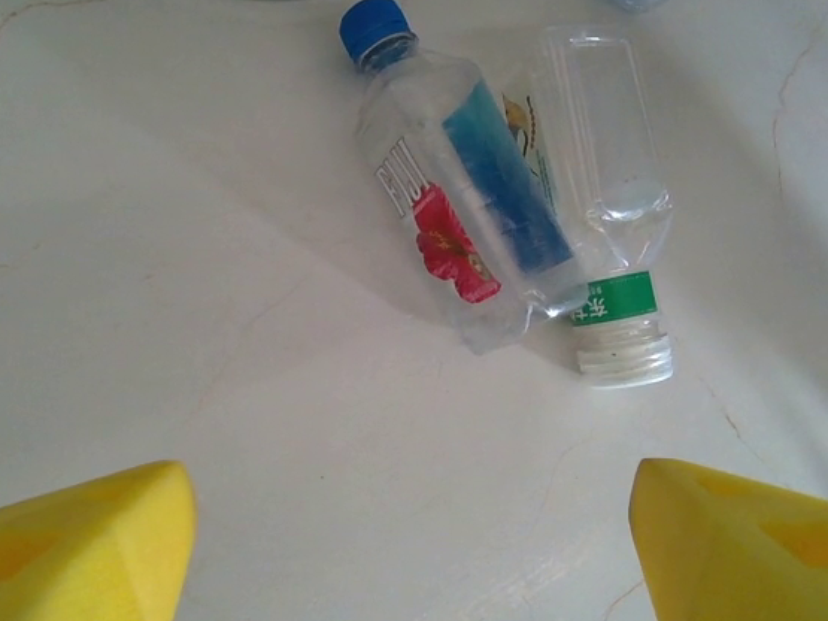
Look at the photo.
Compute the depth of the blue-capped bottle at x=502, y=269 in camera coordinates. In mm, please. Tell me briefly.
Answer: The z-distance from the camera to the blue-capped bottle at x=502, y=269 is 229mm.
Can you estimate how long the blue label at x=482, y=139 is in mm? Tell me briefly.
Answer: The longest side of the blue label at x=482, y=139 is approximately 76mm.
